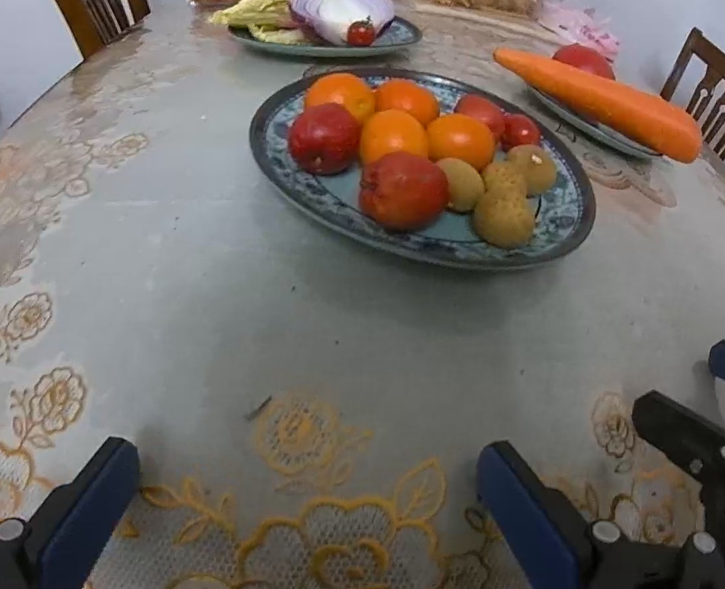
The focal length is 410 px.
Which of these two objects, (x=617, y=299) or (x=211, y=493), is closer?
(x=211, y=493)

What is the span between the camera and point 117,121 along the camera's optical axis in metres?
0.22

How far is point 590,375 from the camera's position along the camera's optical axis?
14.0 centimetres

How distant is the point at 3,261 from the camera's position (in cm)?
14.0

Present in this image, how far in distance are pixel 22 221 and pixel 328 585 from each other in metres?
0.22

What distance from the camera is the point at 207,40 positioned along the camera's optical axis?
0.33 meters

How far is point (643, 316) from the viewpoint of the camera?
164 mm

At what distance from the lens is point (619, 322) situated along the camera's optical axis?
0.522ft

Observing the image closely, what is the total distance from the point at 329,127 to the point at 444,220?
62mm

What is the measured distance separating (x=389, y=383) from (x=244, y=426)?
48 mm

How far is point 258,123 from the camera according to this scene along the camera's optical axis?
0.602ft

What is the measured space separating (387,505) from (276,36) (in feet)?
1.04

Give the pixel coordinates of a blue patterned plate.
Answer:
(298,184)

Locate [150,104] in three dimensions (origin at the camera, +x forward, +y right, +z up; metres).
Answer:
(0.234, -0.142, 0.137)

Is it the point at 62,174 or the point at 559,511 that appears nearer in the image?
the point at 559,511

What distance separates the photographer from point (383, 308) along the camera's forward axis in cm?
14.6

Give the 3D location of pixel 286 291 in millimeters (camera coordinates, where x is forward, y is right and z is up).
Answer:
(146, -27, 1)

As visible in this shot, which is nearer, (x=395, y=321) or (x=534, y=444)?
(x=534, y=444)
